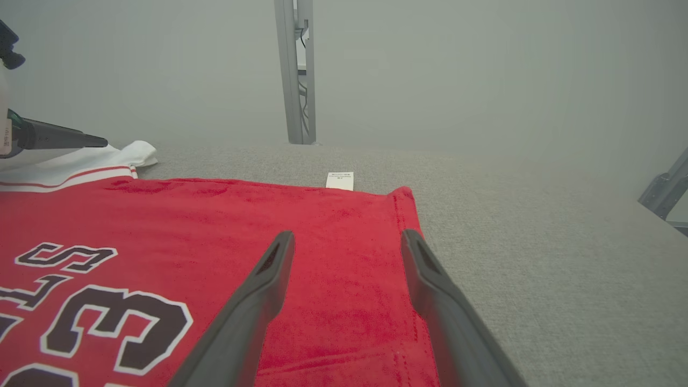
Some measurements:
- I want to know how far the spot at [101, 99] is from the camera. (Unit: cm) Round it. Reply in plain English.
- It's roughly 64 cm from the lens.
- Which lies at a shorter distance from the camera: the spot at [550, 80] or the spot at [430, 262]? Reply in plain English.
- The spot at [430, 262] is nearer.
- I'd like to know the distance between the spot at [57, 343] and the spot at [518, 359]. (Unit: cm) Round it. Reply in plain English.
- Close to 24 cm.
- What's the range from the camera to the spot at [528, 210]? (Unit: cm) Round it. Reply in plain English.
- Estimated at 25 cm.
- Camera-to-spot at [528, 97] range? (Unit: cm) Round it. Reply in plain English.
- Depth: 57 cm.
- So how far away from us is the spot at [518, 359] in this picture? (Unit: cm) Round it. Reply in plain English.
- Roughly 14 cm from the viewpoint.
